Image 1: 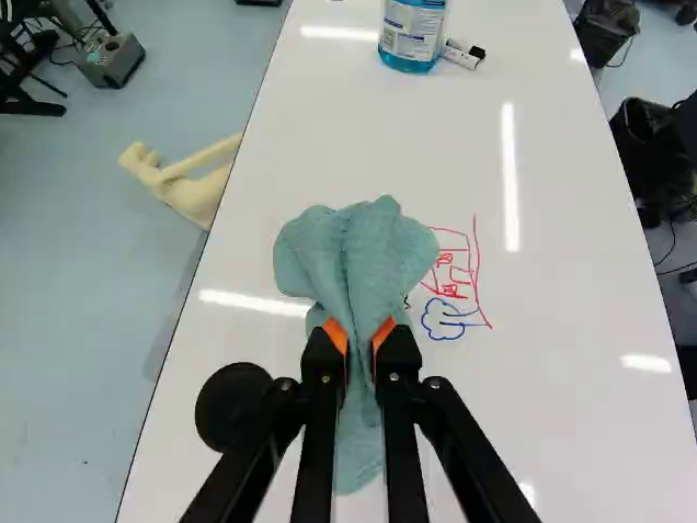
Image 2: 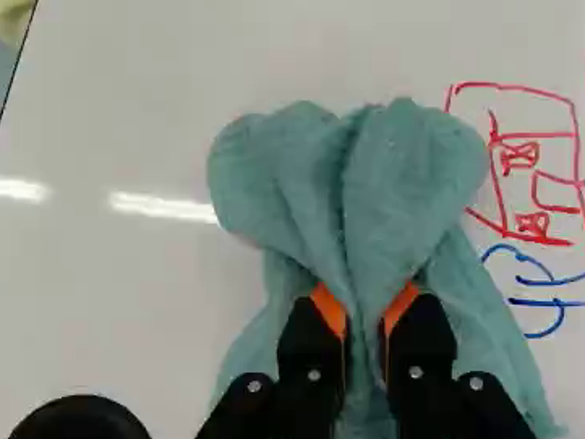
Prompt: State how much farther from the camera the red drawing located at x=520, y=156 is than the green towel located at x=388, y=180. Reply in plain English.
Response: It's 3.4 centimeters deeper.

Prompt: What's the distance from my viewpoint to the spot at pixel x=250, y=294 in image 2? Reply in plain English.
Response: Close to 22.1 centimeters.

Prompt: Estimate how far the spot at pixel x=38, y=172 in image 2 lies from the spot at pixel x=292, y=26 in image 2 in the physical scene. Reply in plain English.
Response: My estimate is 17.9 centimeters.

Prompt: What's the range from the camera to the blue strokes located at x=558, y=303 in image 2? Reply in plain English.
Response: Estimated at 19.0 centimeters.

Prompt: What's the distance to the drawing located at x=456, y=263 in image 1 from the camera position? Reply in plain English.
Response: 34.0 centimeters, roughly.

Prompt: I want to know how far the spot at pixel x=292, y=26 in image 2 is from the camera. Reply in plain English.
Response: Roughly 25.2 centimeters.

